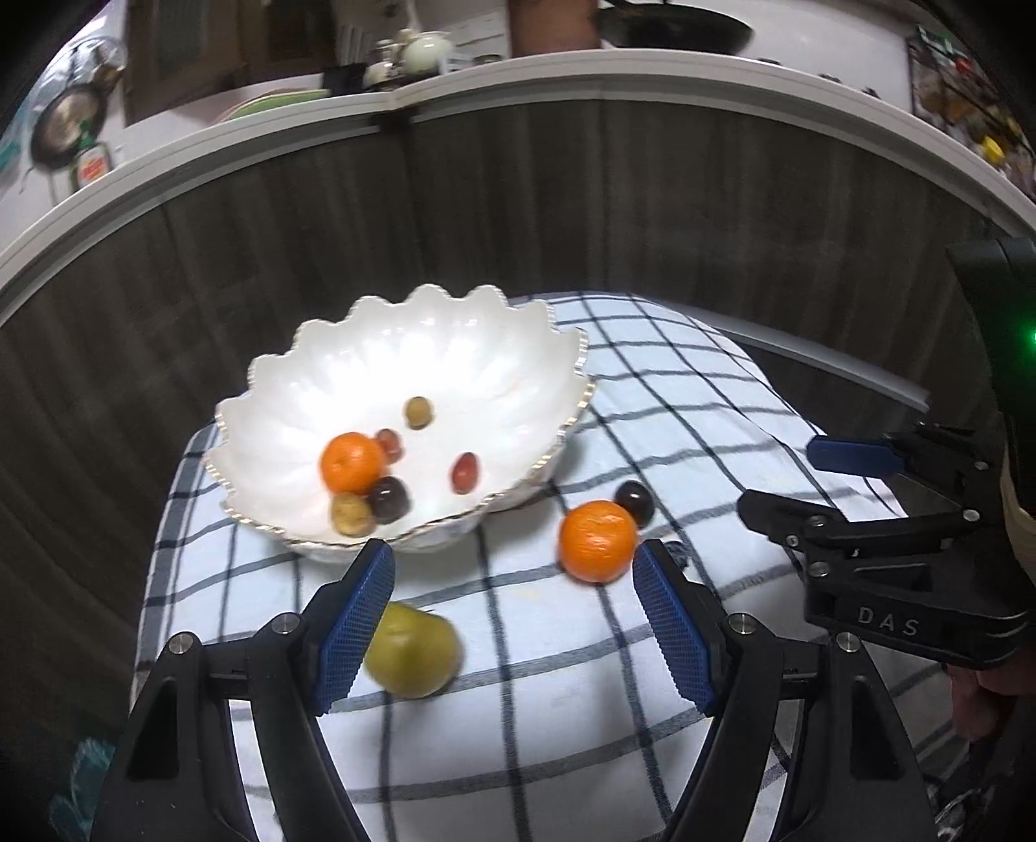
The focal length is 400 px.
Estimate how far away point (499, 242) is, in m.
0.62
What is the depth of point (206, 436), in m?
0.33
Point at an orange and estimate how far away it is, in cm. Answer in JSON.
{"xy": [599, 530], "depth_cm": 19.6}
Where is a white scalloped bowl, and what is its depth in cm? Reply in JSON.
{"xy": [505, 384], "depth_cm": 33.1}
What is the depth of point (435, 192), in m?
0.61
